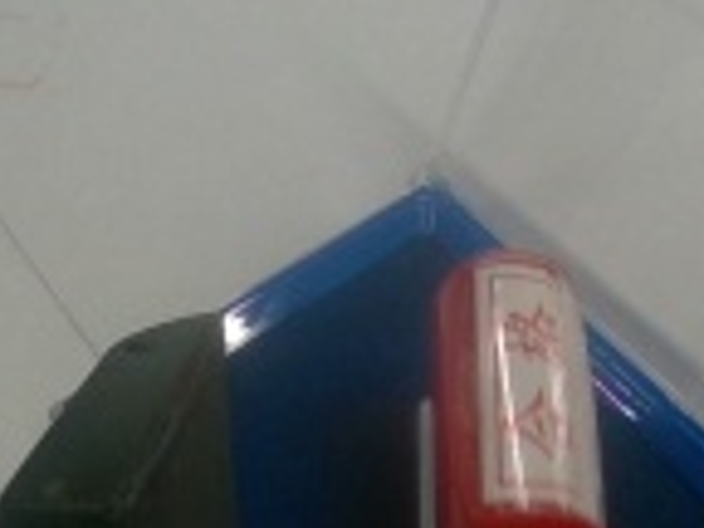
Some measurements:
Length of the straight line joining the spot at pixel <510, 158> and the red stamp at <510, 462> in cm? They're about 12.1 cm apart.
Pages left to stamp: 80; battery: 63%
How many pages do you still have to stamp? 80 pages
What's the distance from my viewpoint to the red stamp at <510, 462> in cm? I'd say 12.5 cm.
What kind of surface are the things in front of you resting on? They're on a pale, whitish-grey surface with a few thin dark lines across it.
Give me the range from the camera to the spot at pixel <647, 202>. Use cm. About 22.5 cm.
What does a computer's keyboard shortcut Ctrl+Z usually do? It usually undoes the last action.
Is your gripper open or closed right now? I can't tell, because at most one finger seems to be in view.
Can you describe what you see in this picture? A blurry close-up shows a rounded red object with a white label bearing red characters, over a dark item with a blue edge, with a dark green shape at the lower left and a pale surface behind.
